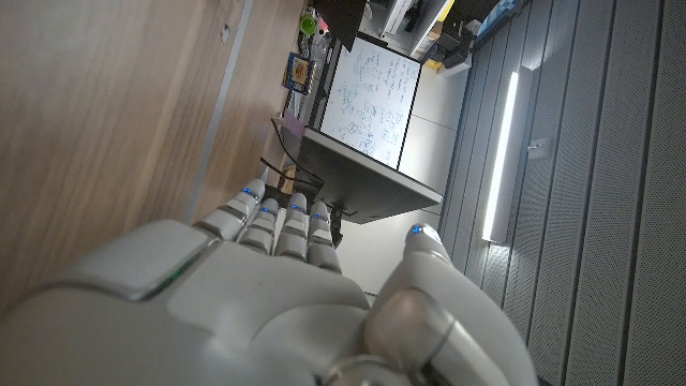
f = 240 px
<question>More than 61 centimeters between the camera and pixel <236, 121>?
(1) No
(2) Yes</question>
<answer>(1) No</answer>
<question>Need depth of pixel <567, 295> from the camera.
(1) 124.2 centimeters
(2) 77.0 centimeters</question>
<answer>(1) 124.2 centimeters</answer>
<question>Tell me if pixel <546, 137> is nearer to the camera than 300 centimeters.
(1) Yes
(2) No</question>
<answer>(1) Yes</answer>
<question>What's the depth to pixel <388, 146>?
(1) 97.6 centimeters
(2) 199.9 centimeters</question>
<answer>(2) 199.9 centimeters</answer>
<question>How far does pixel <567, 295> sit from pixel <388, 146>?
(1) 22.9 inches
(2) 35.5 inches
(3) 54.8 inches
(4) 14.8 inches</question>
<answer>(3) 54.8 inches</answer>
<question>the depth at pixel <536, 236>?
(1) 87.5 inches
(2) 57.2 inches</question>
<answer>(2) 57.2 inches</answer>
